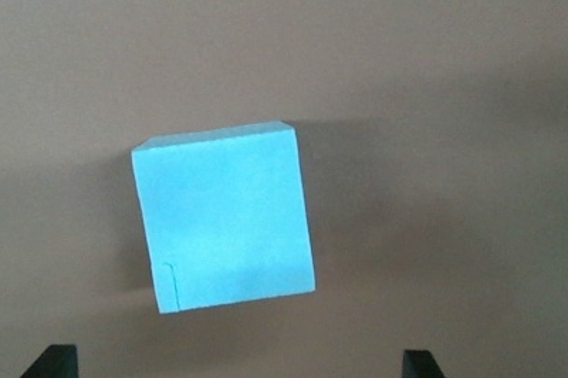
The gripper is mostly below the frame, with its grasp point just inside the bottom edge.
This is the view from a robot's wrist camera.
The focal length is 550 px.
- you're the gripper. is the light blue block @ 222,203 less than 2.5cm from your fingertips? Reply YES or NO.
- NO
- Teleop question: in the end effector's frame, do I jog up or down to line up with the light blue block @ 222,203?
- up
